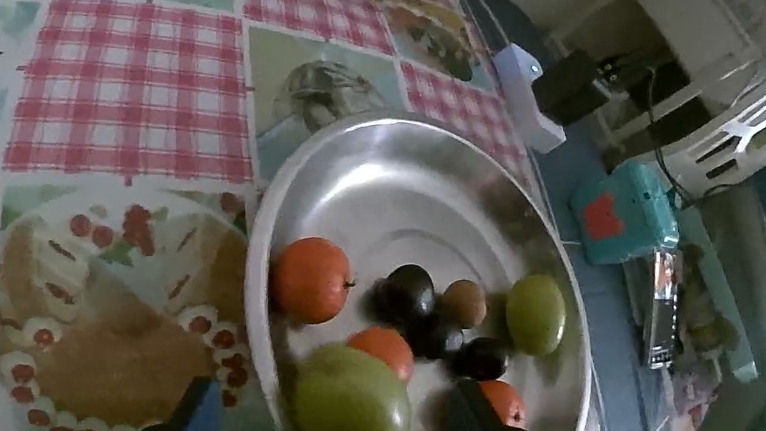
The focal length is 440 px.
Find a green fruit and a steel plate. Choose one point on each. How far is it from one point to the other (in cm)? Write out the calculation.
Green fruit: at (349, 405), depth ≈ 14.1 cm
Steel plate: at (396, 189), depth ≈ 25.1 cm
Difference across the image ≈ 9.7 cm
Depth difference = 25.1 - 14.1 = 11.0 cm
Straight-line distance = √(difference across the image² + depth difference²) = √(9.7² + 11.0²) = 14.7 cm
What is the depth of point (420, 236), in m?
0.252
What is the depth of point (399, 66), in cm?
30.2
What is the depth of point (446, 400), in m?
0.222
